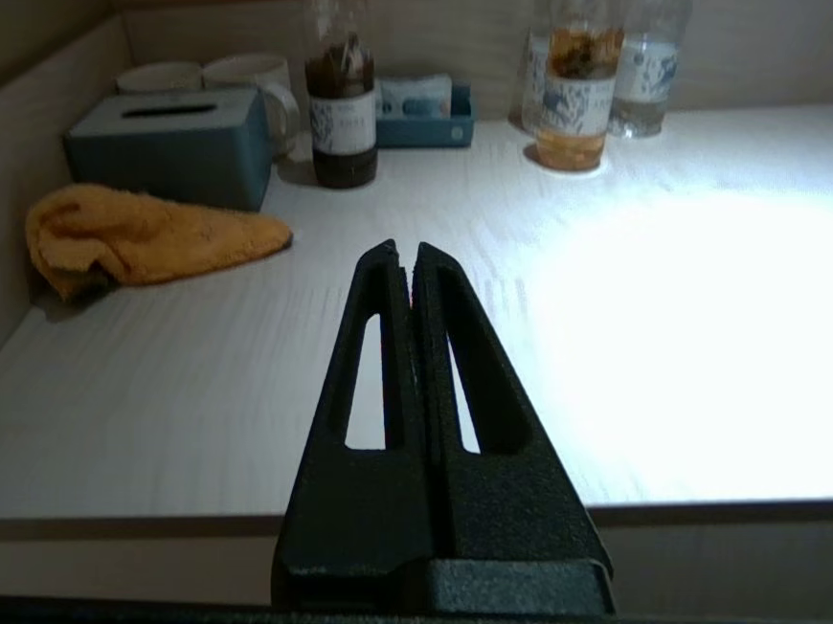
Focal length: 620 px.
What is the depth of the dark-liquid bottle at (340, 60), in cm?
56.4
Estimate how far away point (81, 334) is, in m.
0.454
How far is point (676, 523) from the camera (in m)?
0.314
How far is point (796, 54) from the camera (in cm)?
68.3
